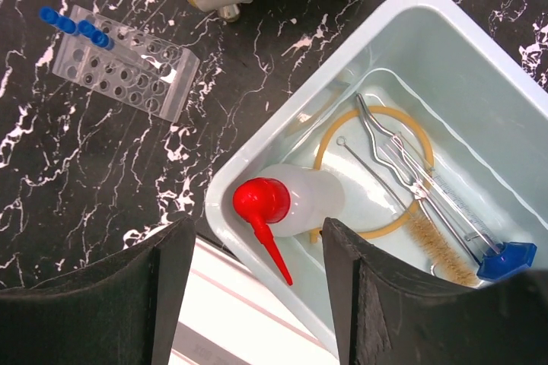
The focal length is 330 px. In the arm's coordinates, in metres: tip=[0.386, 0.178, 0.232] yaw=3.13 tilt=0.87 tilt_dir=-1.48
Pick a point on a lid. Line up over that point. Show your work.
Lid: pixel (260, 197)
Spot straight below the gripper: (272, 211)
Gap right in the image ≈ -0.007 m
Gap up in the image ≈ 0.009 m
Image right, in the arm's axes = (cos(yaw), sin(yaw)) = (cos(3.13), sin(3.13)) = (-1.000, 0.012)
Image up, in the arm's axes = (-sin(yaw), cos(yaw)) = (-0.012, -1.000)
Move = gap right * image right + gap up * image up = -0.007 * (-1.000, 0.012) + 0.009 * (-0.012, -1.000) = (0.007, -0.009) m
Target = tip + move = (0.386, 0.178) + (0.007, -0.009) = (0.393, 0.169) m
Length of the move = sqrt(0.007^2 + (-0.009)^2) = 0.011 m
Lined up before moving (within 0.02 m)? 0.011 < 0.02, so yes
